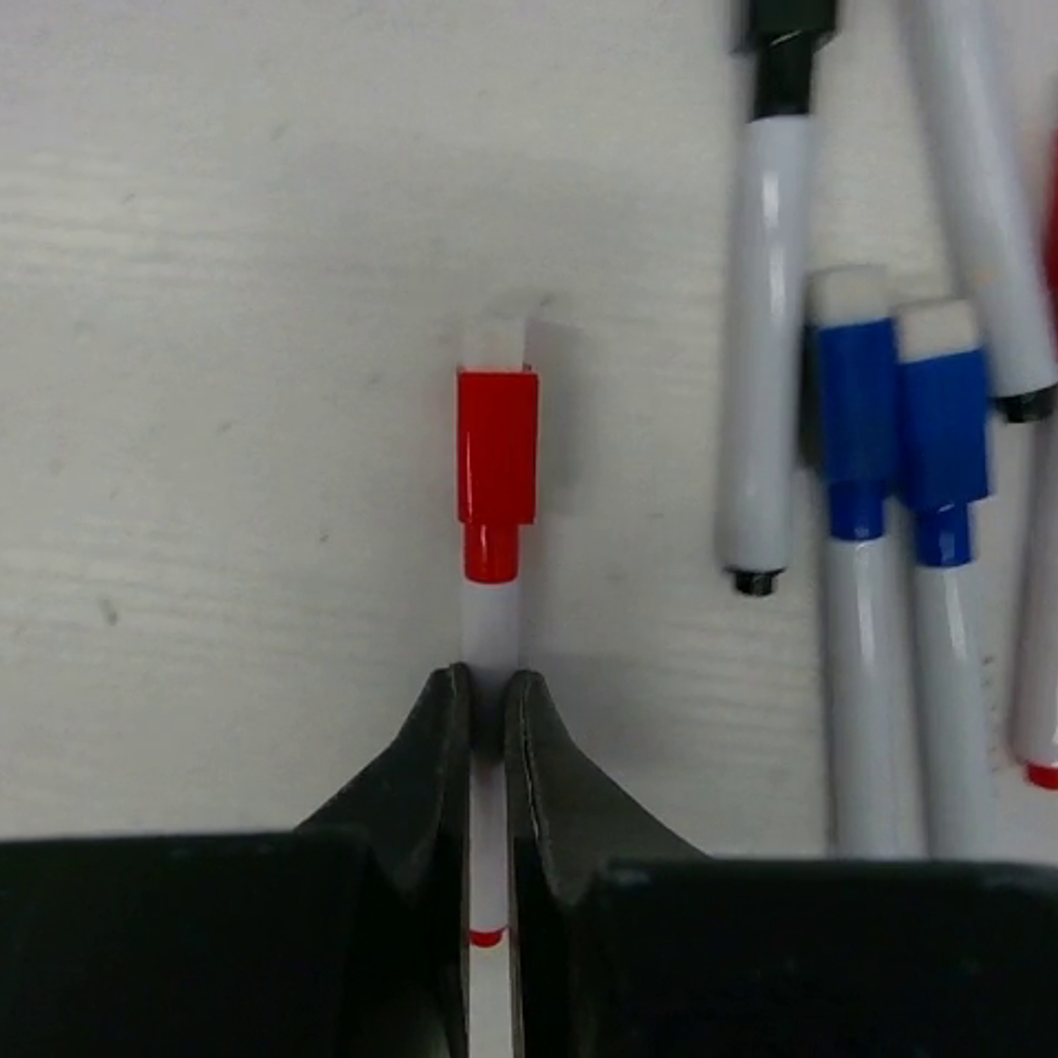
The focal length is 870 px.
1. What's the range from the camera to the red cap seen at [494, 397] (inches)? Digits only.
4.9
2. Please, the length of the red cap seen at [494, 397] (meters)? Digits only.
0.033
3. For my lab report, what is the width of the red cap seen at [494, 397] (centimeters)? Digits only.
1.1
